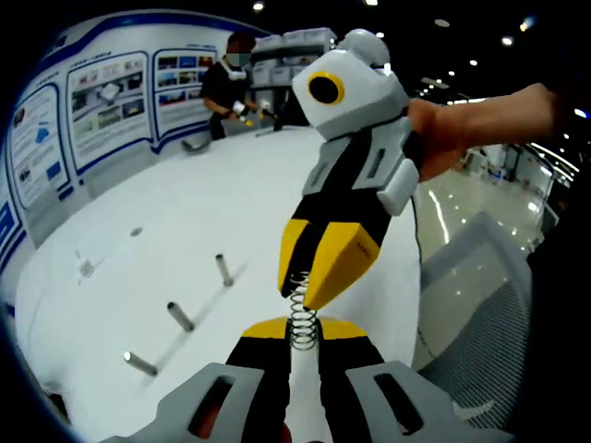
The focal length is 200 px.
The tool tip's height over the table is 4.9 in.
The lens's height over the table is 9.4 in.
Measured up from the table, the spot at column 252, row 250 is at 0.0 in.
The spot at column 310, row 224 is 6.7 in above the table.
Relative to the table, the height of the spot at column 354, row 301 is 0.0 in.
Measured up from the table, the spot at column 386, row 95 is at 9.9 in.
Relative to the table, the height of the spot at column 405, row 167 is 8.3 in.
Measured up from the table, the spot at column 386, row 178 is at 8.1 in.
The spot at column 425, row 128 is 9.2 in above the table.
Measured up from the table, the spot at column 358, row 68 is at 10.5 in.
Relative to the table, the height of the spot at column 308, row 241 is 6.4 in.
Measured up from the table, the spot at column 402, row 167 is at 8.3 in.
